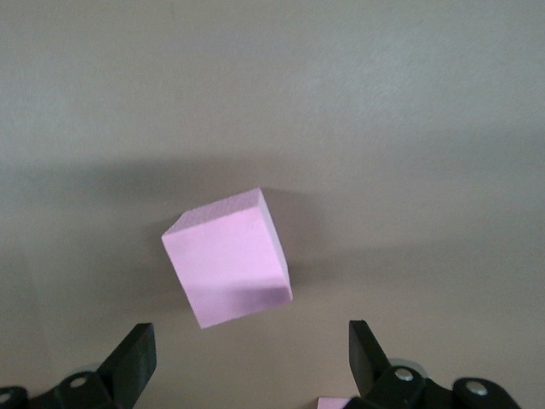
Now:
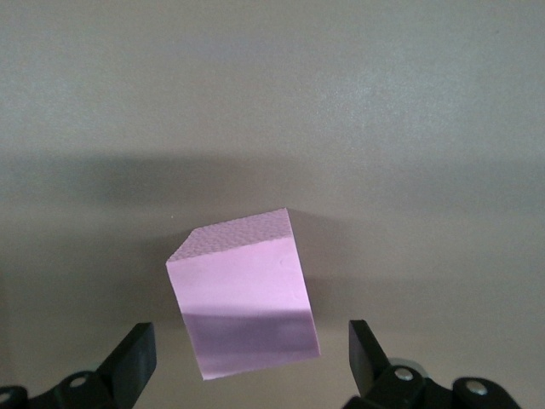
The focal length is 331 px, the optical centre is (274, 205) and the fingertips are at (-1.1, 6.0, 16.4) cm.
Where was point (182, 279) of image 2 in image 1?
[175, 249]
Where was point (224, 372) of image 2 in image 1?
[217, 321]
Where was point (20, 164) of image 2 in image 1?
[33, 172]
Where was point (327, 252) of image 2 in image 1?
[300, 223]
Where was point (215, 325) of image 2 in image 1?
[205, 284]
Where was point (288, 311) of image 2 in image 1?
[262, 268]
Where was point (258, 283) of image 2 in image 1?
[236, 247]
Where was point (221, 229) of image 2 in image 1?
[206, 209]
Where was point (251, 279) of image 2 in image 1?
[230, 243]
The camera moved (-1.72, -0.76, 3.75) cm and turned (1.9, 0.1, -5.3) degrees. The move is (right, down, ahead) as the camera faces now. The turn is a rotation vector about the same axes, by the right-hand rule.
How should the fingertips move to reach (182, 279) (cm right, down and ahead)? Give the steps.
In image 1: (175, 249)
Lens distortion: small
Corrected for the turn = (175, 249) rotated by (-1.9, -0.1, 5.3) degrees = (170, 251)
Disparity in y = 251 - 279 = -28 px
Pixels from centre = 251 - 205 = 46 px
Depth = (focal length × move down - pixels from centre × move ahead) / disparity = (331 × (-0.76) - 46 × 3.75) / (-28) = (-251.56 - 172.5) / (-28) = -424.06 / (-28) = 15.1 cm
Right of the camera = (x - centre x) × depth / focal length = (182 - 274) × 15.1 / 331 = -4.2 cm
Down from the camera = (y - centre y) × depth / focal length = (279 - 205) × 15.1 / 331 = 3.4 cm
From the fingertips = (right, down, depth) - fingertips = (-4.2, 3.4, 15.1) - (-1.1, 6.0, 16.4) = (-3.1, -2.6, -1.3) cm
Between the fingers? no
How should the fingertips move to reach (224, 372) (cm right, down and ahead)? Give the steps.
In image 1: (217, 321)
Lens distortion: small
Corrected for the turn = (217, 321) rotated by (-1.9, -0.1, 5.3) degrees = (205, 328)
Disparity in y = 328 - 372 = -44 px
Pixels from centre = 328 - 205 = 123 px
Depth = (focal length × move down - pixels from centre × move ahead) / disparity = (331 × (-0.76) - 123 × 3.75) / (-44) = (-251.56 - 461.25) / (-44) = -712.81 / (-44) = 16.2 cm
Right of the camera = (x - centre x) × depth / focal length = (224 - 274) × 16.2 / 331 = -2.4 cm
Down from the camera = (y - centre y) × depth / focal length = (372 - 205) × 16.2 / 331 = 8.2 cm
From the fingertips = (right, down, depth) - fingertips = (-2.4, 8.2, 16.2) - (-1.1, 6.0, 16.4) = (-1.3, 2.2, -0.2) cm
Between the fingers? no
